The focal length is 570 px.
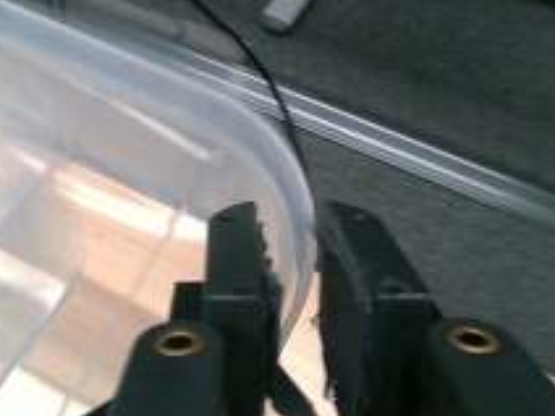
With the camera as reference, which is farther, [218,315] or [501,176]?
[501,176]

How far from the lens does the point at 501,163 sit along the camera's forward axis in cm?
115.0

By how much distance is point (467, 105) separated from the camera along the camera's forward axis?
1.216 m

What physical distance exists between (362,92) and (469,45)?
0.302m

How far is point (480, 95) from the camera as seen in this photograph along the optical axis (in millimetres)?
1233

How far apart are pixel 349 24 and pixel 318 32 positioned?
0.261 feet

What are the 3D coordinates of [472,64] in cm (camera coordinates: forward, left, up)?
(127.8, -42.7, 31.6)

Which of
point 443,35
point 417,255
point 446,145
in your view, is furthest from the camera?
point 443,35

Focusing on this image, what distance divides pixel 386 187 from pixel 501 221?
22.4 centimetres

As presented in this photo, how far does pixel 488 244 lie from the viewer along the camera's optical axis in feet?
3.536

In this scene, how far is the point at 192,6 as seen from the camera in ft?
4.154

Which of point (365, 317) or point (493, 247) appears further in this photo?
point (493, 247)

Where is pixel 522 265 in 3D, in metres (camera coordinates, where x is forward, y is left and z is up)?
(1.063, -0.444, -0.105)

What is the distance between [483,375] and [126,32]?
125.0 centimetres

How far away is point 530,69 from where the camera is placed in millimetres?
1287

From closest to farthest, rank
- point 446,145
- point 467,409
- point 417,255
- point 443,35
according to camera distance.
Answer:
point 467,409, point 417,255, point 446,145, point 443,35

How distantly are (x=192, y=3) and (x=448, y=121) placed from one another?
24.22 inches

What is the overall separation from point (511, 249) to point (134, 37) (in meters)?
0.864

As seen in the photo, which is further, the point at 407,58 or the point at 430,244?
the point at 407,58

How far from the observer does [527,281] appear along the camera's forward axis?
1.050 m

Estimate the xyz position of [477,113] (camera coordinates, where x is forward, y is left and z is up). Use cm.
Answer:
(120.8, -41.4, 19.5)

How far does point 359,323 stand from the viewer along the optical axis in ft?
0.258

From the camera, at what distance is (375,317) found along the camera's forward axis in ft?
0.250
